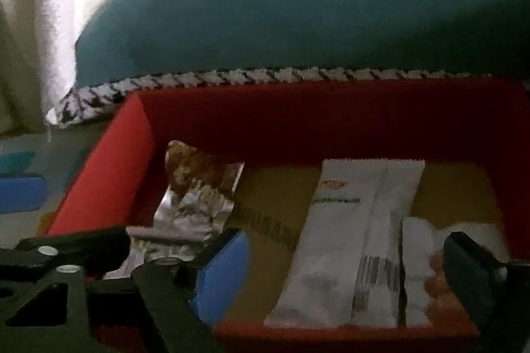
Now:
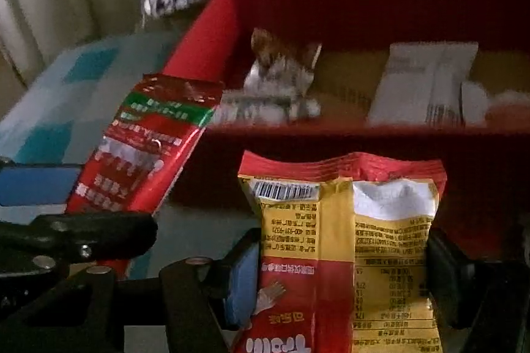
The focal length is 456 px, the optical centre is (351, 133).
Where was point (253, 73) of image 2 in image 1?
[165, 201]
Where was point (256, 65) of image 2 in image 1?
[169, 191]
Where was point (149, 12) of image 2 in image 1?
[55, 123]
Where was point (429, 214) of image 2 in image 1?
out of view
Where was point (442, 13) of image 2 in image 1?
[382, 124]
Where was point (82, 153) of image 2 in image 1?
out of view
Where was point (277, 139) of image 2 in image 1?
hidden
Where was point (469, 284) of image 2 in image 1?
on the gripper
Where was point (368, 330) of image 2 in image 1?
out of view
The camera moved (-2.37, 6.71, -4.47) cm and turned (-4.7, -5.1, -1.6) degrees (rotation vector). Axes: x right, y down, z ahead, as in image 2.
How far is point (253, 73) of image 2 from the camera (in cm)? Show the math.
Match in image 1: (165, 201)
Lens distortion: too large to triangulate
Estimated depth ~ 34.0 cm
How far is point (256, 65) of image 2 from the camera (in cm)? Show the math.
Match in image 1: (169, 191)
Lens distortion: too large to triangulate
Estimated depth ~ 34.4 cm
